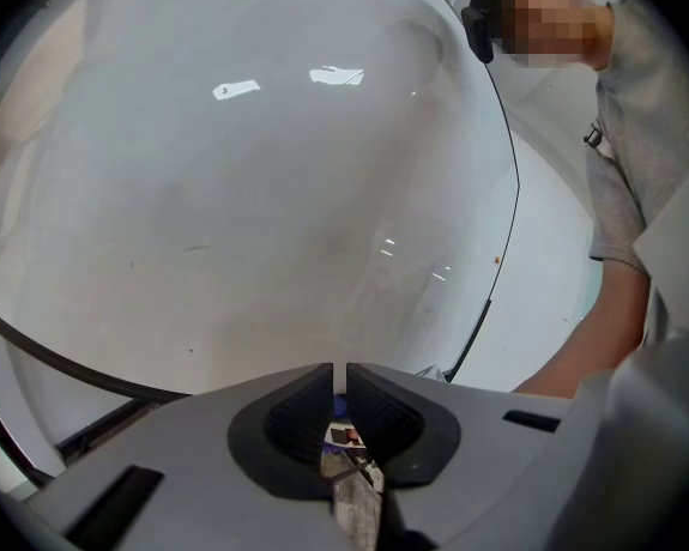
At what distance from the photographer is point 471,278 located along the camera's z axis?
424 mm

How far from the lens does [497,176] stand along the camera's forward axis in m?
0.38

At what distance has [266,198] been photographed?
11.9 centimetres

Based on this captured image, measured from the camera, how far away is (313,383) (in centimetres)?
8.4

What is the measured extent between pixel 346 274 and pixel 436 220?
0.560 feet

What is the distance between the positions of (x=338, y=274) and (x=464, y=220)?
11.37 inches

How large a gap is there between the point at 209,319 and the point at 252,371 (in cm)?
7.0

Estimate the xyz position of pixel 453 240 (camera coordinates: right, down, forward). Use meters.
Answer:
(0.198, -0.065, 0.296)

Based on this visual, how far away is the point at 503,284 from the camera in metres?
0.77

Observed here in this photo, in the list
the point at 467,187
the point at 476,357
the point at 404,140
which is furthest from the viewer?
the point at 476,357

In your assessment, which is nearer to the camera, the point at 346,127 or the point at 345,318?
the point at 346,127

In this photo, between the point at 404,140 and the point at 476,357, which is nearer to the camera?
the point at 404,140

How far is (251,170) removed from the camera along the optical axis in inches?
4.21

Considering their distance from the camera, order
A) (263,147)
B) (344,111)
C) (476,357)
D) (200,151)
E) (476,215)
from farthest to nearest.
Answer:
(476,357)
(476,215)
(344,111)
(263,147)
(200,151)

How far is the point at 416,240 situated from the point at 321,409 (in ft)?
0.71

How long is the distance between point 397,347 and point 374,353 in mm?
59

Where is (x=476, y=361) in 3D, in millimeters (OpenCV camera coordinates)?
(776, 507, 865)

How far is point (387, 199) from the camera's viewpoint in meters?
0.18

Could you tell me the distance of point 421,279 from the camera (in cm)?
26.8

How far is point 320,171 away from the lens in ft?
0.44

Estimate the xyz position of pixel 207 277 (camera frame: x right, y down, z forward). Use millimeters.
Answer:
(-98, 1, 112)

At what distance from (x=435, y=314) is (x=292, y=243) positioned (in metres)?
0.33

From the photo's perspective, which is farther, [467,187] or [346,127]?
[467,187]
